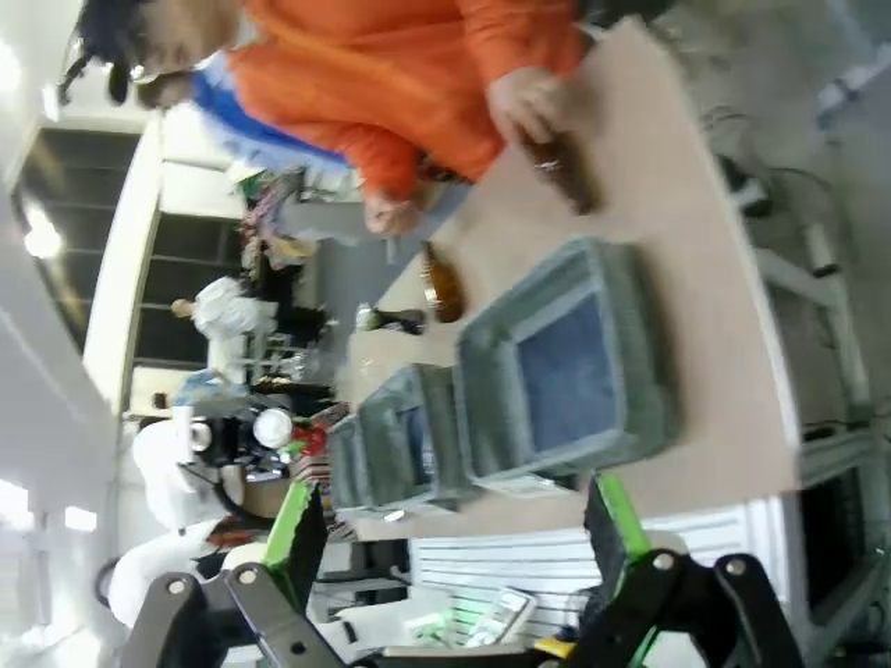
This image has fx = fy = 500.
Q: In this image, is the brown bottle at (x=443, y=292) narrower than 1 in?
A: Nope.
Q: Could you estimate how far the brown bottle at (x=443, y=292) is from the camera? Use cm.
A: 87.7 cm.
